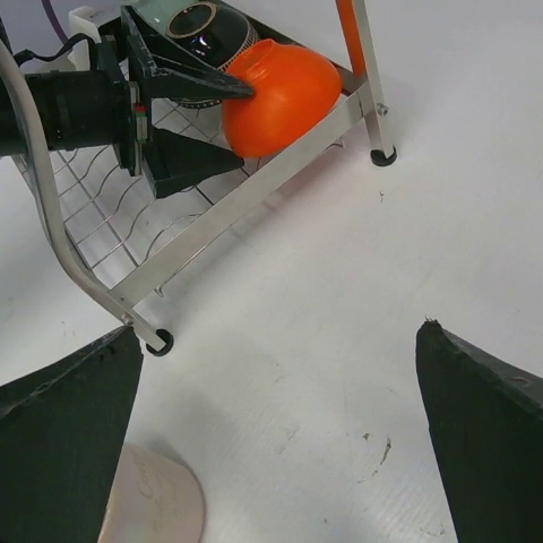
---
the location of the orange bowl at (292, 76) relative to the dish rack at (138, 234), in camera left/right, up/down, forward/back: 0.153 m right, 0.115 m up and 0.111 m back
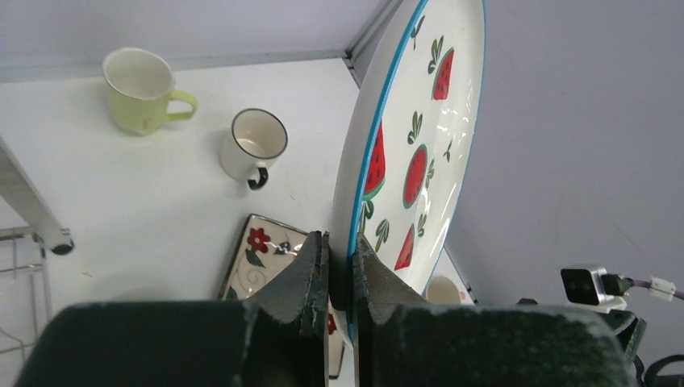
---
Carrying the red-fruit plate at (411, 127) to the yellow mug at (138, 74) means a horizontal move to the left in the frame.
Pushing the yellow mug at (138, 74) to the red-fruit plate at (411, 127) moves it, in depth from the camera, closer
